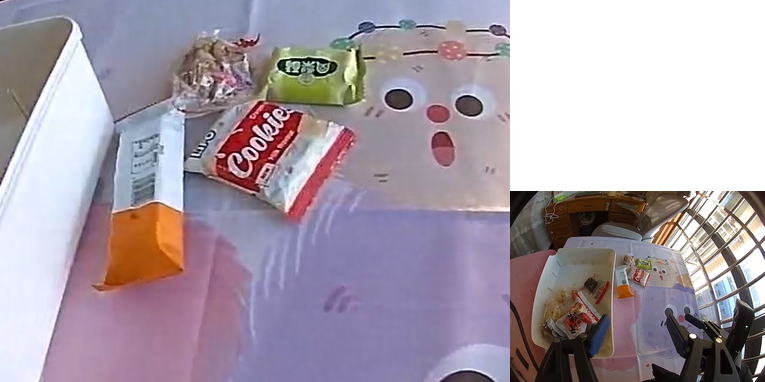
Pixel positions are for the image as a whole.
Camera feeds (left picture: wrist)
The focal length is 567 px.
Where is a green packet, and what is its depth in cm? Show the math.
Pixel: (318, 76)
Endpoints: (267, 72), (363, 77)
Size in pixels = √((363 - 267)² + (77 - 72)²) = 96 px
Actual size ≈ 5.9 cm
Depth = focal length × actual size / size in pixels = 567 × 5.9 / 96 = 34.8 cm
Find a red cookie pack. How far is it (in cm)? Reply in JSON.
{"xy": [279, 157], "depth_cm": 30.8}
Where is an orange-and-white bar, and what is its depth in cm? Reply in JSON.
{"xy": [149, 199], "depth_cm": 30.5}
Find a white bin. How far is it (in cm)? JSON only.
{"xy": [5, 264], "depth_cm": 26.0}
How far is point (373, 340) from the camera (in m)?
0.259
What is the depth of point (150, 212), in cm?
30.1
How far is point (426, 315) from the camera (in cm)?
25.7
